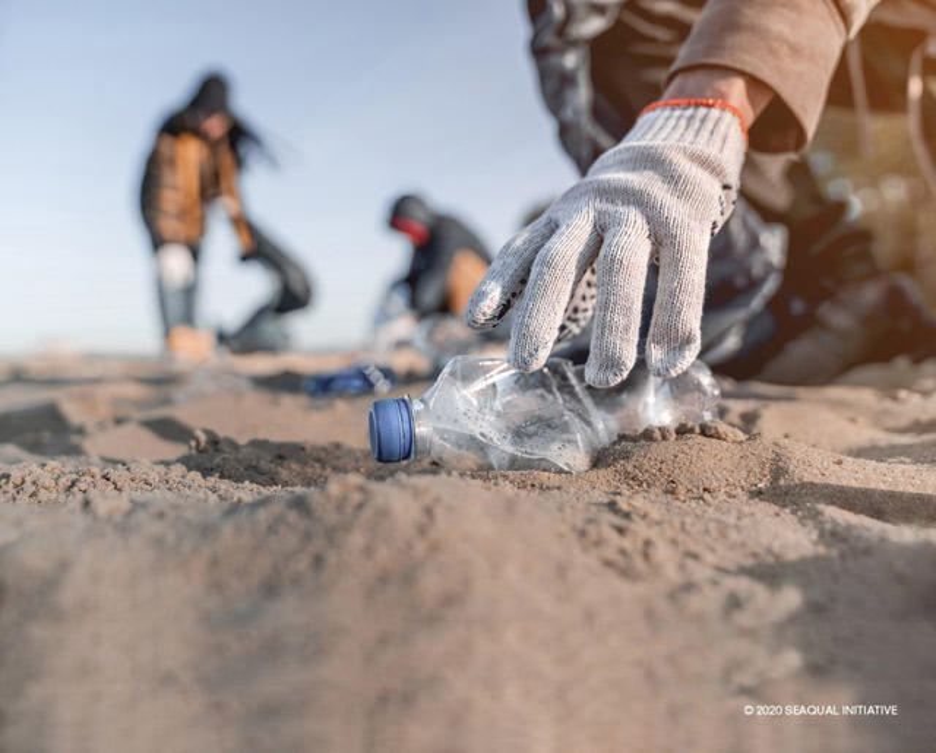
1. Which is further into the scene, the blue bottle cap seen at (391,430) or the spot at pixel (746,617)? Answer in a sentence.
In this photo, of the blue bottle cap seen at (391,430) and the spot at pixel (746,617), the more distant one is the blue bottle cap seen at (391,430).
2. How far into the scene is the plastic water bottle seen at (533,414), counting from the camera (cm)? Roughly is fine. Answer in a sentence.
The estimated depth of the plastic water bottle seen at (533,414) from the camera is 47 cm.
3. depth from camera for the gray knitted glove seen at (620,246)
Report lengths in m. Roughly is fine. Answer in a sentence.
Measured from the camera, the gray knitted glove seen at (620,246) is 0.39 m away.
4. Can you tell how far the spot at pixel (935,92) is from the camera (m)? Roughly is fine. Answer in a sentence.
Looking through the camera, the spot at pixel (935,92) is about 0.71 m away.
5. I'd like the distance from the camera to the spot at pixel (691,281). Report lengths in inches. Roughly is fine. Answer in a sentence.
The z-distance from the camera to the spot at pixel (691,281) is 15 in.
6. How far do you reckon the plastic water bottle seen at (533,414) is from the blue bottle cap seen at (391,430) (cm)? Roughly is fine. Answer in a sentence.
A straight line from the plastic water bottle seen at (533,414) to the blue bottle cap seen at (391,430) would be 10 cm long.
